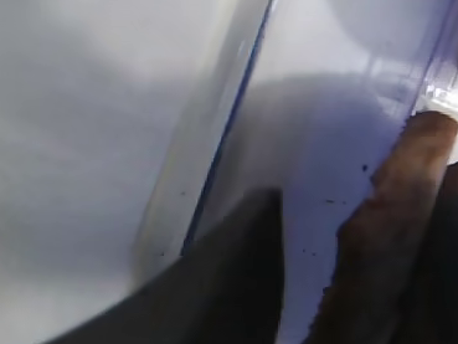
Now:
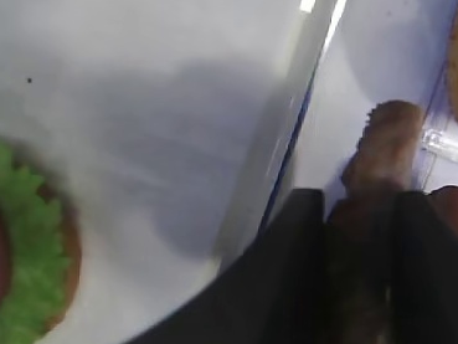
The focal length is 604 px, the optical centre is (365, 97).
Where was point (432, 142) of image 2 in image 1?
[437, 99]
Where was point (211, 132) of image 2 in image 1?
[134, 85]
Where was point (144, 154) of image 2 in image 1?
[42, 115]
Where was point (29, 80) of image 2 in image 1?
out of view
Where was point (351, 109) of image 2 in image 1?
[328, 56]
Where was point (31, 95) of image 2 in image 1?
out of view
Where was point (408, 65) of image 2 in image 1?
out of view
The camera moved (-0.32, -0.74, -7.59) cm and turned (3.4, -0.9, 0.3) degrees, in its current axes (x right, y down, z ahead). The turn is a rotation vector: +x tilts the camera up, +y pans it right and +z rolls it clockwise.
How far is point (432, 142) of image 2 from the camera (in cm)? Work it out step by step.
Same point in image 1: (437, 99)
Lens distortion: small
Without the rotation = (437, 99) rotated by (-3.4, 0.9, -0.3) degrees = (447, 135)
Shift in x = 447 - 432 = 15 px
Pixels from centre = 447 - 365 = 82 px
Depth = (focal length * move right - pixels from centre * move ahead) / shift = (604 * (-0.32) - 82 * (-7.59)) / 15 = (-193.28 - (-622.38)) / 15 = 429.1 / 15 = 28.6 cm
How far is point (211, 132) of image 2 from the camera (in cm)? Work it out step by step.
Same point in image 1: (134, 85)
Lens distortion: small
Without the rotation = (134, 85) rotated by (-3.4, 0.9, -0.3) degrees = (145, 122)
Shift in x = 145 - 211 = -66 px
Pixels from centre = 145 - 365 = -220 px
Depth = (focal length * move right - pixels from centre * move ahead) / shift = (604 * (-0.32) - (-220) * (-7.59)) / (-66) = (-193.28 - 1669.8) / (-66) = -1863.08 / (-66) = 28.2 cm
